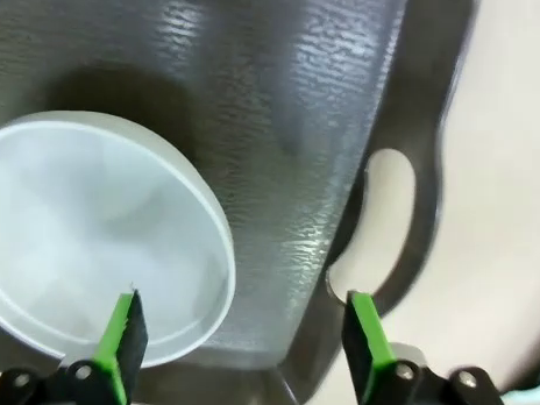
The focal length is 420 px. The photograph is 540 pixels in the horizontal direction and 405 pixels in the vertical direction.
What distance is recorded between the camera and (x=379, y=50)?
15.9 cm

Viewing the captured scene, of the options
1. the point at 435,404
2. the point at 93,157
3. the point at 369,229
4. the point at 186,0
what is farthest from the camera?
the point at 369,229

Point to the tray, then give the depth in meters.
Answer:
(246, 47), 0.156 meters

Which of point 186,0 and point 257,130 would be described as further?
point 257,130

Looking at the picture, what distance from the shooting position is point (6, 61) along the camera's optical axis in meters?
0.147

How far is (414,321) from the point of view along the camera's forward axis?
25.3cm

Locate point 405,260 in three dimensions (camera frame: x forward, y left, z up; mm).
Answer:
(178, -59, -25)

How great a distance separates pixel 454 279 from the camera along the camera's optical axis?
23.6cm

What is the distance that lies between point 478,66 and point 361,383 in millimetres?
142

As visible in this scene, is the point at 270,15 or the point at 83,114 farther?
the point at 270,15

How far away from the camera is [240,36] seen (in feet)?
0.502

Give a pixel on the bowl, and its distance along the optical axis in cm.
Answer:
(59,221), 17.3 cm

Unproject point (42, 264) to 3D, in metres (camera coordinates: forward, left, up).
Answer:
(0.171, 0.102, -0.029)

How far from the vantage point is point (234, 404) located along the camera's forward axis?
249 mm

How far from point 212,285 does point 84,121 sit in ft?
0.256

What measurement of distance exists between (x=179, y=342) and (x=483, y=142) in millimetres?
168

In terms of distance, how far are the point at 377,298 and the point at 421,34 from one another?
11.9cm

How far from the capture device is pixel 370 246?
0.213 metres

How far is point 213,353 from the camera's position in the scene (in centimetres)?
25.1
